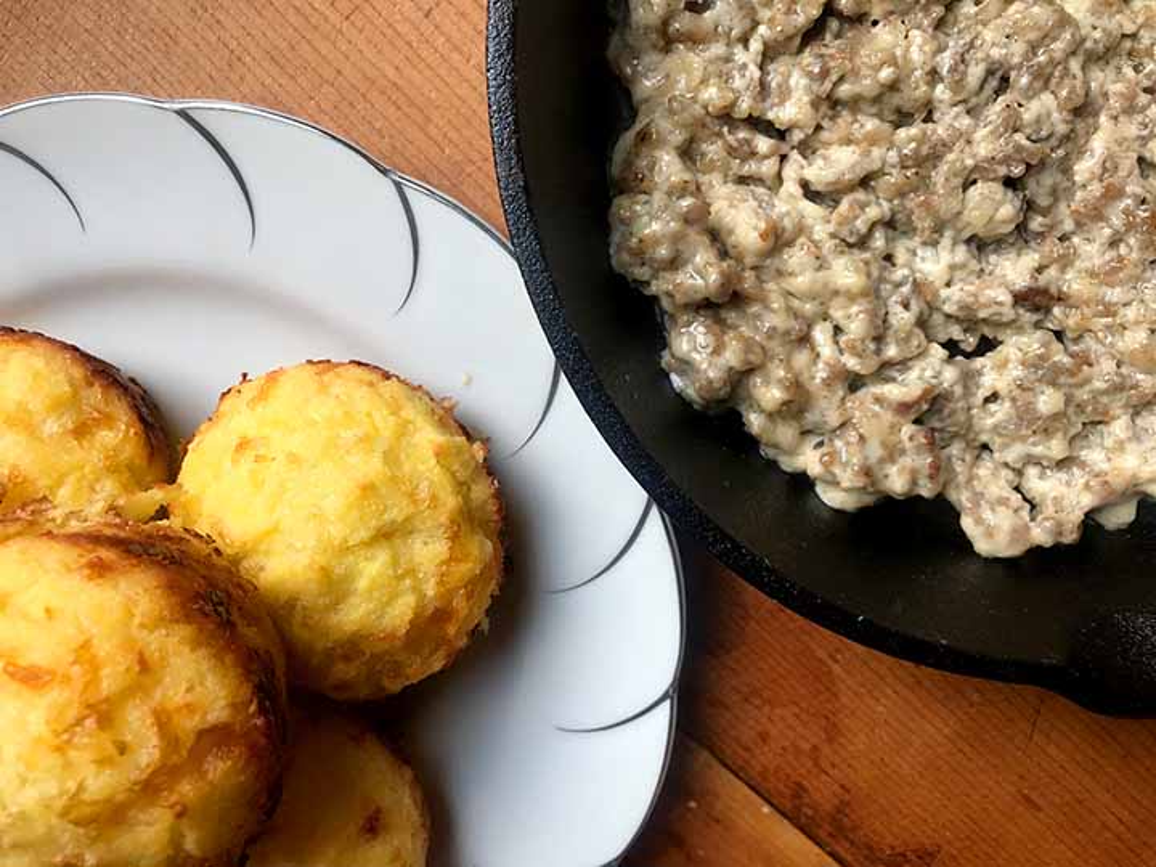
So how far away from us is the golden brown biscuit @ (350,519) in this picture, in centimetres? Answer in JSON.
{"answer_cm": 39.5}
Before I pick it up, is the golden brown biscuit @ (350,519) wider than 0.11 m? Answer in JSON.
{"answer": false}
